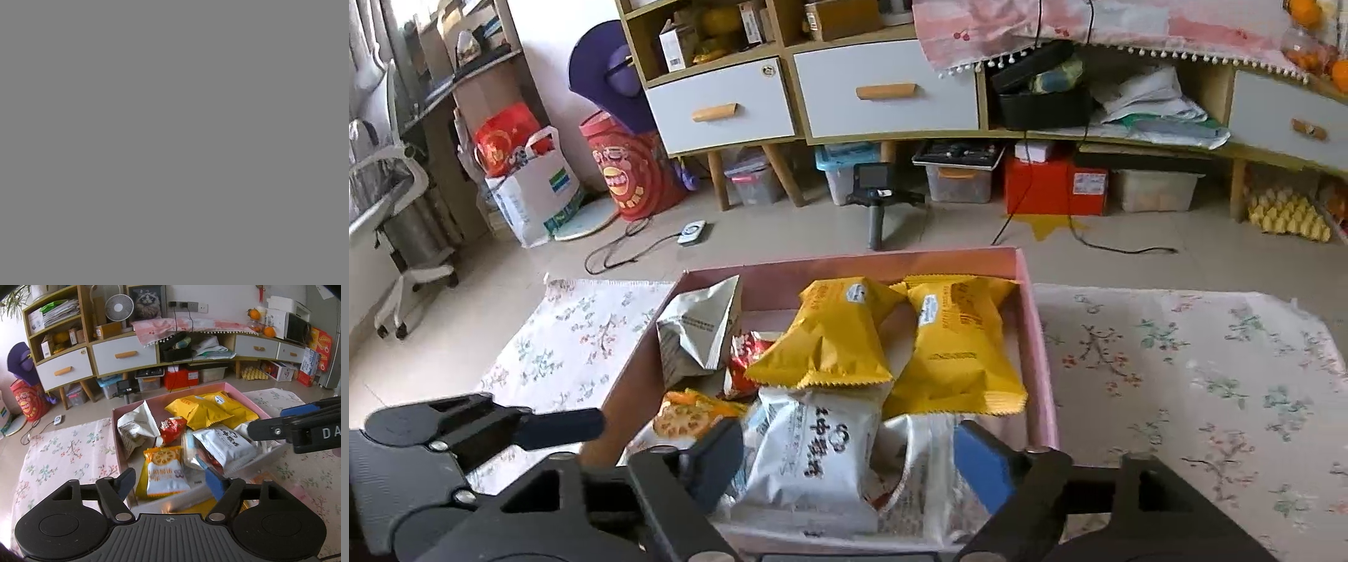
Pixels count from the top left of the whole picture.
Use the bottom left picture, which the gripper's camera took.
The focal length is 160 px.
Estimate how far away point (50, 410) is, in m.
0.947
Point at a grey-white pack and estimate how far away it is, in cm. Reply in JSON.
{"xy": [133, 429], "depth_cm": 23.7}
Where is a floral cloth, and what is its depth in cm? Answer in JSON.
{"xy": [69, 453], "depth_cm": 25.9}
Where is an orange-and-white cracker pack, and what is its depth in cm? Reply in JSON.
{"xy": [166, 472], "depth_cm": 18.4}
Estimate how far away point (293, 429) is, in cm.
8.3
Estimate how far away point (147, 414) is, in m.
0.258
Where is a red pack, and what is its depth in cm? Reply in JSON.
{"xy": [172, 429], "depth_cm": 23.7}
